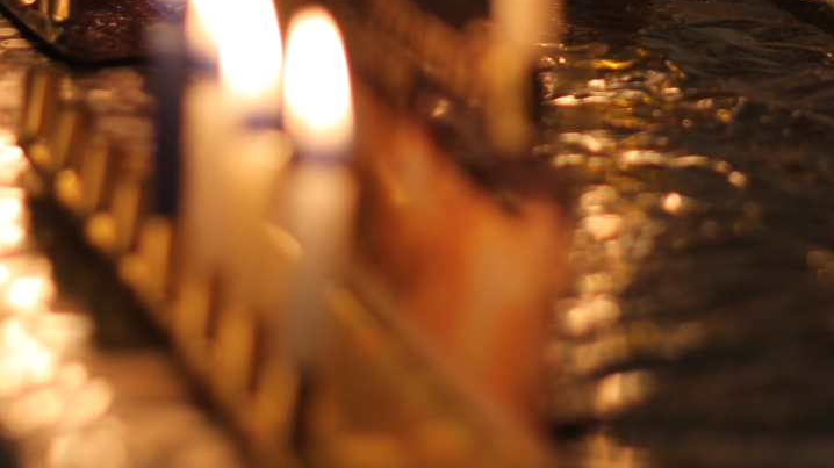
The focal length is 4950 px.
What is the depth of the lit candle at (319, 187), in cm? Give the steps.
Edges: (316, 6), (314, 358)
Real size ≈ 7.5 cm
Size in the image = √((316 − 314)² + (358 − 6)²) = 352 px
Distance from the camera = focal length × real size ÷ size in the image = 4950 × 7.5 ÷ 352 = 105.5 cm
